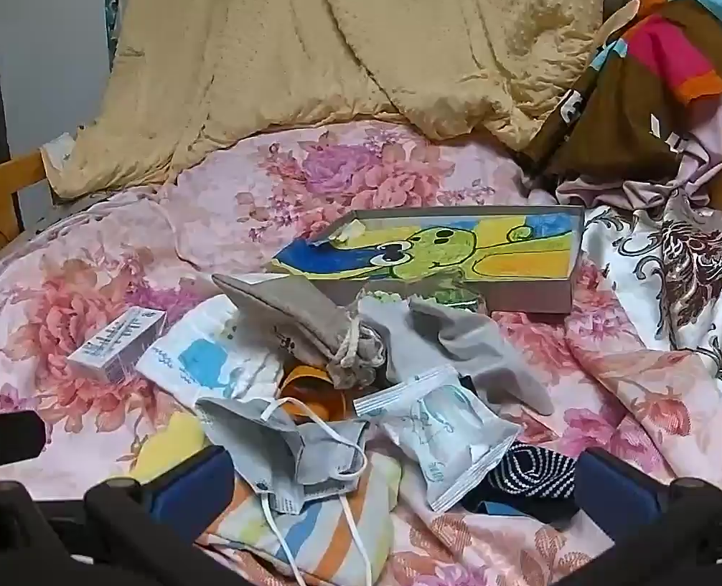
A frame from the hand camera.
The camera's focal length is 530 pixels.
spatial distance the sealed mask packet at x=448, y=427 to the spot at pixel x=337, y=289	27 cm
3D dist the spot at pixel x=491, y=96 to the spot at pixel x=566, y=193	24 cm
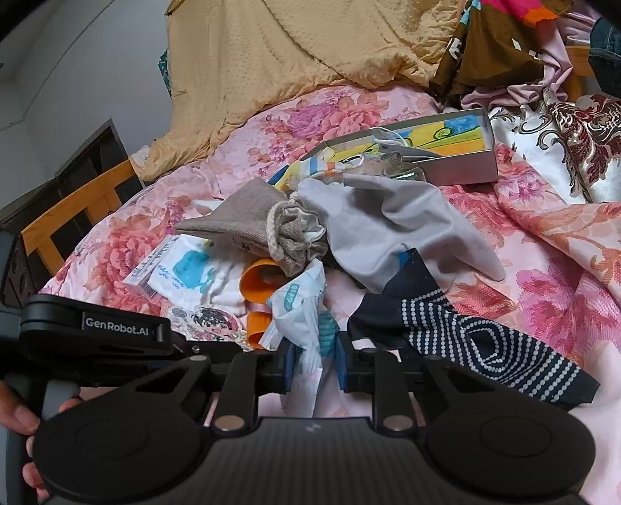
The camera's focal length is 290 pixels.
spatial distance the shallow grey box at x=457, y=171 to the navy dotted sock at x=484, y=349	21 cm
3D dist the spot at pixel x=364, y=71 to the yellow blanket at x=291, y=58	31 cm
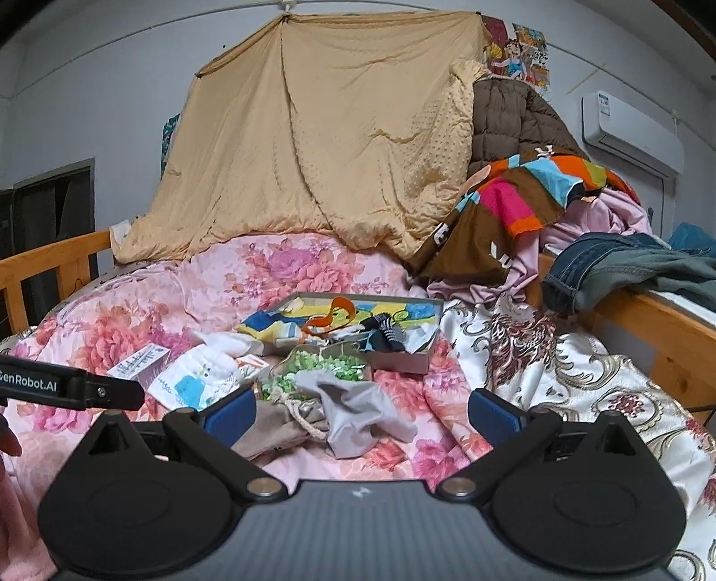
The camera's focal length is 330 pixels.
spatial distance the pale grey cloth at x=358, y=410 to the spot at pixel x=122, y=322	47 cm
3D dist the patterned white cover at x=581, y=366 to the tan quilt at x=322, y=148	107 cm
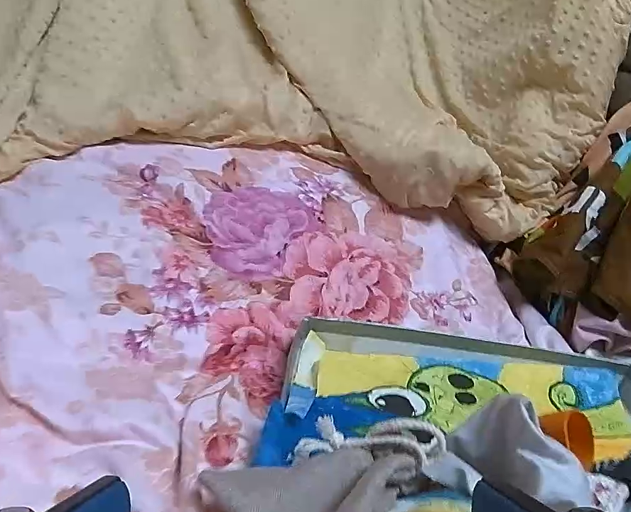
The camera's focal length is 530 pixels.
spatial distance the pink floral bedspread at x=11, y=326 to the spot at pixel x=575, y=266	60 cm
3D dist the spot at pixel x=528, y=280 to the taupe cloth at x=310, y=503	48 cm
